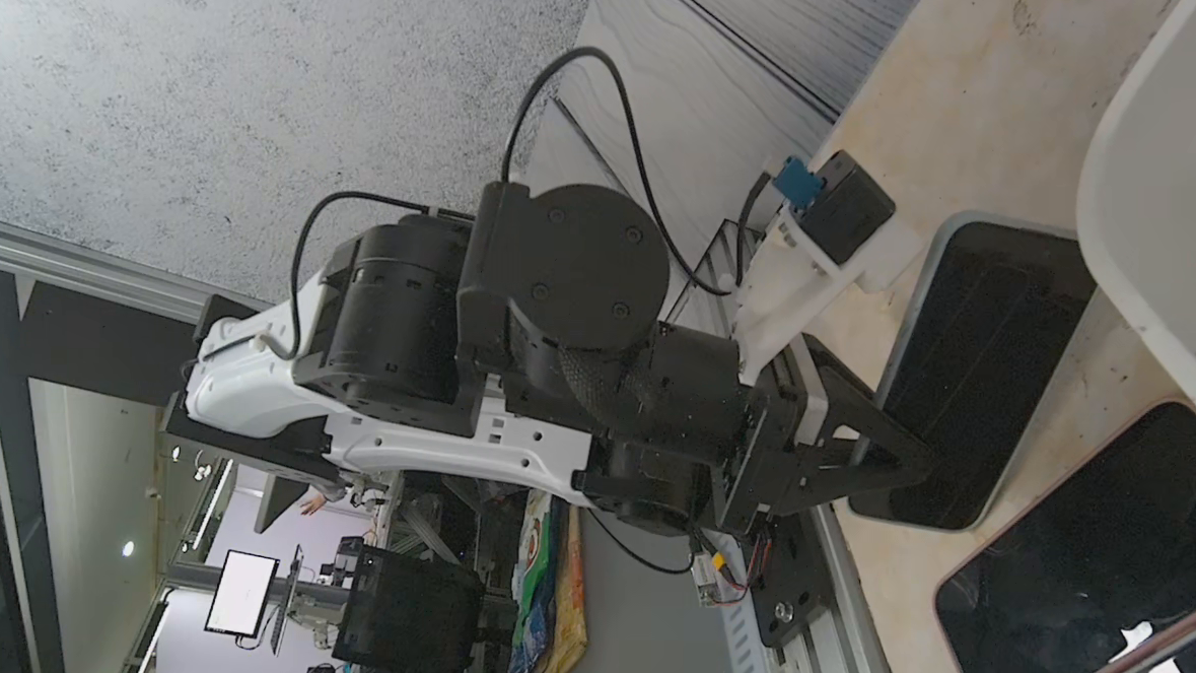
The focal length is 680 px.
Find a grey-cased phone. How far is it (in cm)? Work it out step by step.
Position in the image: (983, 365)
Endpoints: (915, 527), (1029, 223)
Span in the image = √((1029 - 915)² + (527 - 223)²) = 325 px
Actual span ≈ 14.4 cm
Distance from the camera = focal length · actual span / span in the image = 680 · 14.4 / 325 = 30.1 cm
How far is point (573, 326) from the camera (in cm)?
21.9
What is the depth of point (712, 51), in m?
0.581
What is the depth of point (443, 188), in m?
0.649
